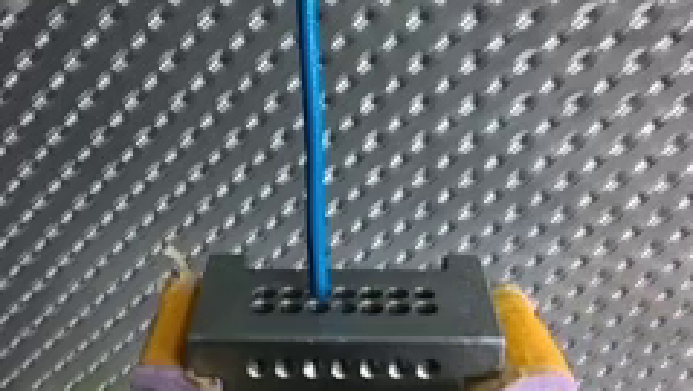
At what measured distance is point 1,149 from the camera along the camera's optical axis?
1.297 feet

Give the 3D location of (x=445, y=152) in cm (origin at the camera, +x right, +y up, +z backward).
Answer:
(4.1, 1.8, -36.7)

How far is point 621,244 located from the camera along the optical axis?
393mm

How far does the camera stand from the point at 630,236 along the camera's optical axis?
0.389 m

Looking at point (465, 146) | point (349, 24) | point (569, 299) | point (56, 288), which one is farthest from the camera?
point (56, 288)

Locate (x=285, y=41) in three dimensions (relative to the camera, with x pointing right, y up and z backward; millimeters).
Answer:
(-24, 60, -338)

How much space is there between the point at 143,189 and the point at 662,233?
0.234 m

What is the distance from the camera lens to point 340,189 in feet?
1.274

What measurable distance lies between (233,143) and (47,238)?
0.122m

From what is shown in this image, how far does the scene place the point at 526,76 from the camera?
13.29 inches

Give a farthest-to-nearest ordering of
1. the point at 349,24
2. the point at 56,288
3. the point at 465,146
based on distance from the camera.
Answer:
the point at 56,288, the point at 465,146, the point at 349,24

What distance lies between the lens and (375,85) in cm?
34.8

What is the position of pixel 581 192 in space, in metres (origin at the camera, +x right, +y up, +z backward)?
(0.100, 0.001, -0.375)

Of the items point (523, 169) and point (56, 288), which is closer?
point (523, 169)

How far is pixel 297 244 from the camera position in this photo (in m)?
0.415

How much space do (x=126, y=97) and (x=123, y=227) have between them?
0.080 m

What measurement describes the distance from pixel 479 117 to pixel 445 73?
26 millimetres

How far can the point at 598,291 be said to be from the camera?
0.415 m

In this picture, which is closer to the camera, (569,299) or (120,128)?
(120,128)

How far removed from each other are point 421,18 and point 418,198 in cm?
9.2

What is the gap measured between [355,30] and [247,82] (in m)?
0.052

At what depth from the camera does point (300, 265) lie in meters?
0.425

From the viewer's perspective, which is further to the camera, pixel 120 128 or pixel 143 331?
pixel 143 331
